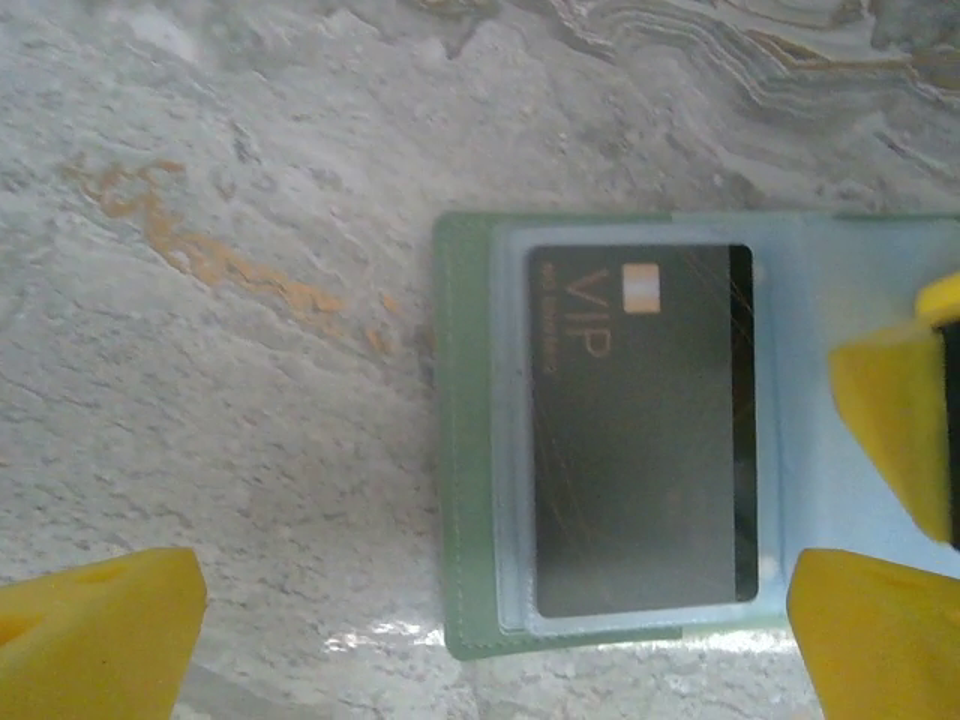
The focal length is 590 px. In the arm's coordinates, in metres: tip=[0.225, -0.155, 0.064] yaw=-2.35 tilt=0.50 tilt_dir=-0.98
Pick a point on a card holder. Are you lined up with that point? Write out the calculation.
Card holder: at (462, 452)
Spot straight below the gripper: (474, 514)
Gap right in the picture ≈ -0.002 m
Gap up in the picture ≈ 0.015 m
Picture right, in the arm's axes = (cos(yaw), sin(yaw)) = (cos(-2.35), sin(-2.35)) = (-0.703, -0.711)
Picture up, in the arm's axes = (-sin(yaw), cos(yaw)) = (0.711, -0.703)
Move = gap right × picture right + gap up × picture up = -0.002 × (-0.703, -0.711) + 0.015 × (0.711, -0.703) = (0.012, -0.009) m
Target = tip + move = (0.225, -0.155) + (0.012, -0.009) = (0.237, -0.164) m
Length of the move = √(0.012² + (-0.009)²) = 0.015 m
Lined up (within 0.02 m)? 0.015 < 0.02, so yes
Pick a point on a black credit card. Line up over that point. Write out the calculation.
Black credit card: at (638, 435)
Spot straight below the gripper: (474, 514)
Gap right in the picture ≈ 0.038 m
Gap up in the picture ≈ 0.019 m
Picture right, in the arm's axes = (cos(yaw), sin(yaw)) = (cos(-2.35), sin(-2.35)) = (-0.703, -0.711)
Picture up, in the arm's axes = (-sin(yaw), cos(yaw)) = (0.711, -0.703)
Move = gap right × picture right + gap up × picture up = 0.038 × (-0.703, -0.711) + 0.019 × (0.711, -0.703) = (-0.013, -0.040) m
Target = tip + move = (0.225, -0.155) + (-0.013, -0.040) = (0.212, -0.195) m
Length of the move = √((-0.013)² + (-0.040)²) = 0.042 m
Lined up already (within 0.02 m)? 0.042 ≥ 0.02, so no
